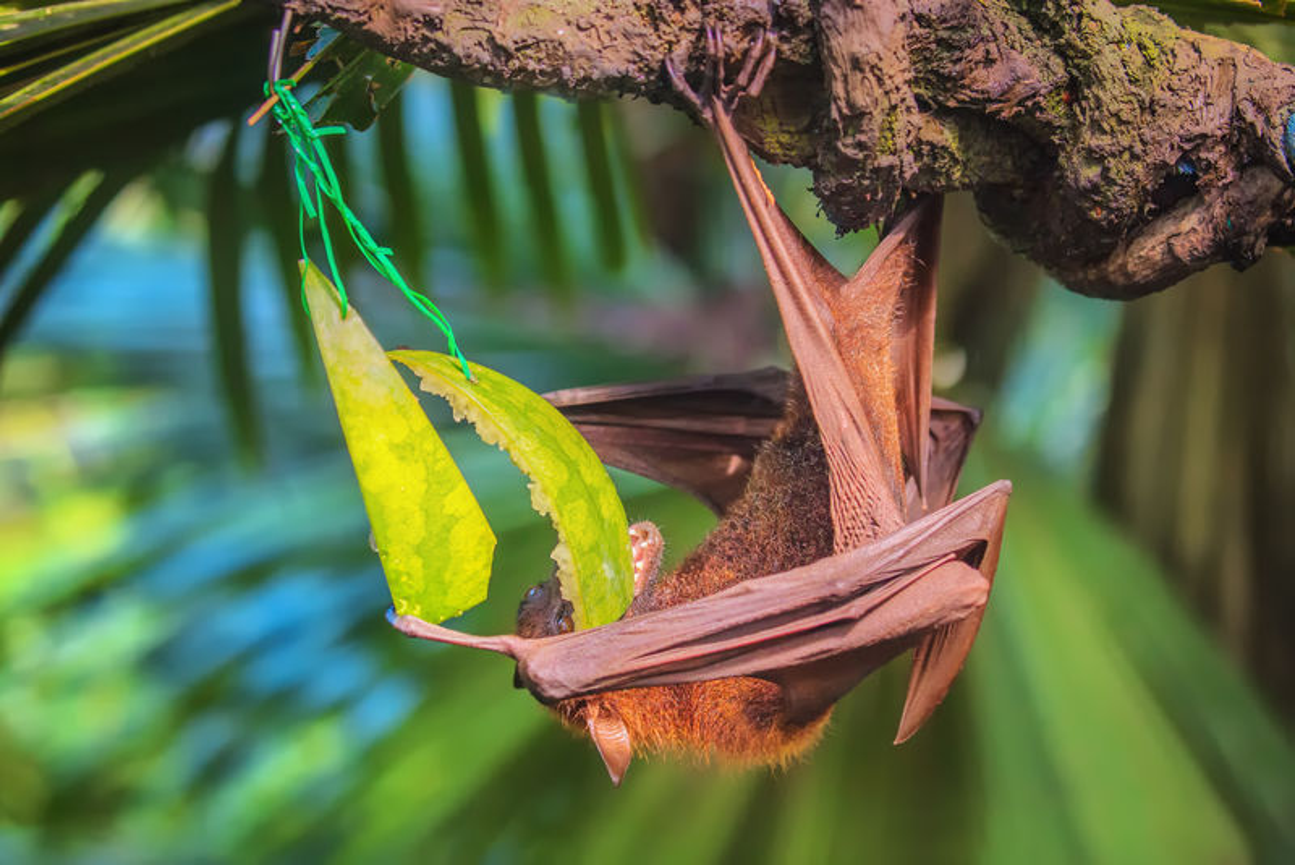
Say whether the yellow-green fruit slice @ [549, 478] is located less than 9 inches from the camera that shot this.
Nope.

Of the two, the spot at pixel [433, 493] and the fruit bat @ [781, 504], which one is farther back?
The fruit bat @ [781, 504] is the more distant one.

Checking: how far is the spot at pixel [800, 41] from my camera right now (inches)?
22.8 inches.

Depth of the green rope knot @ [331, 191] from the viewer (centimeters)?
56.2 centimeters or so.

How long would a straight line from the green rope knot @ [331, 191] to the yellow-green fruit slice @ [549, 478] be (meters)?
They're about 0.150 meters apart.

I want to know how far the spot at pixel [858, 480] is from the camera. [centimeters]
Around 66.0 centimeters.

